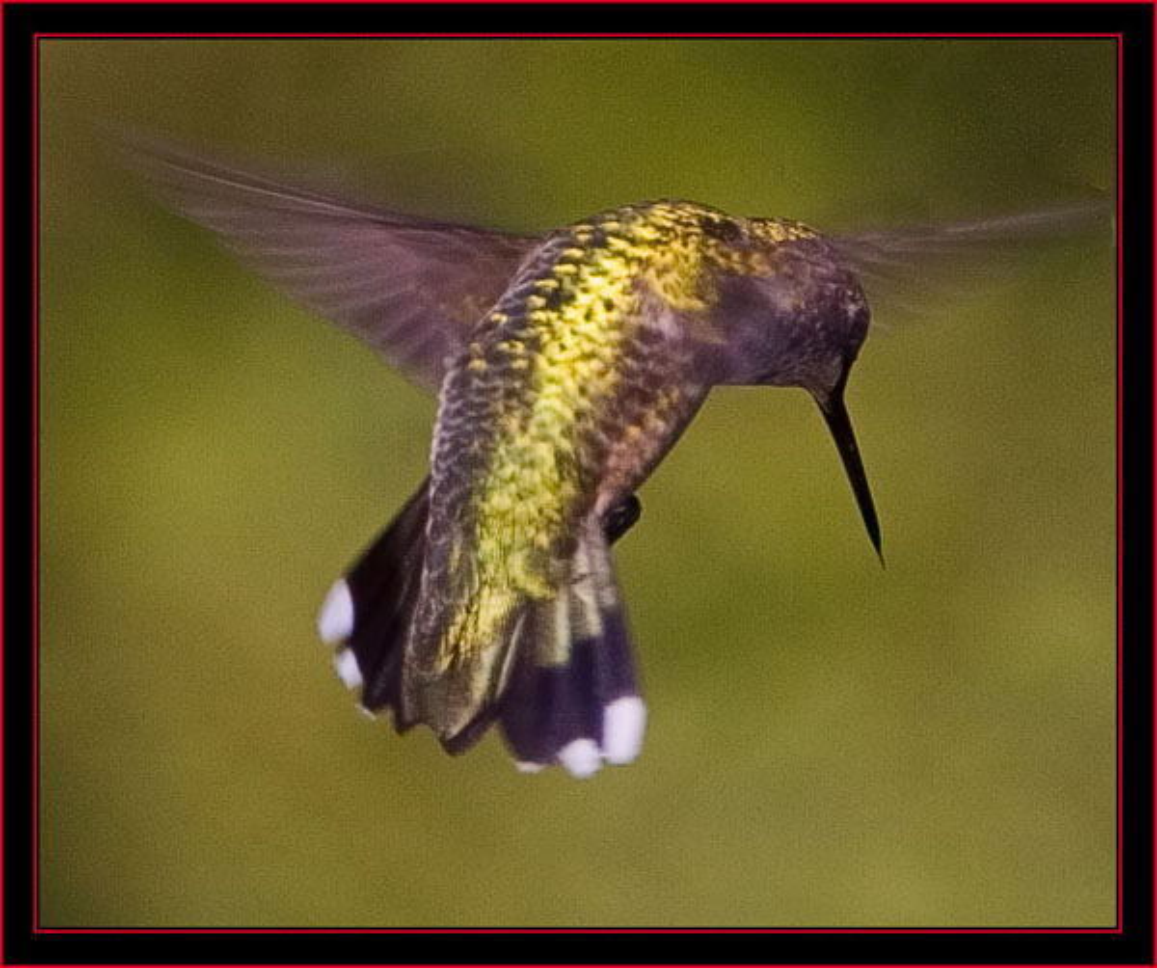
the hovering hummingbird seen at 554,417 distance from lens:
20.1 centimetres
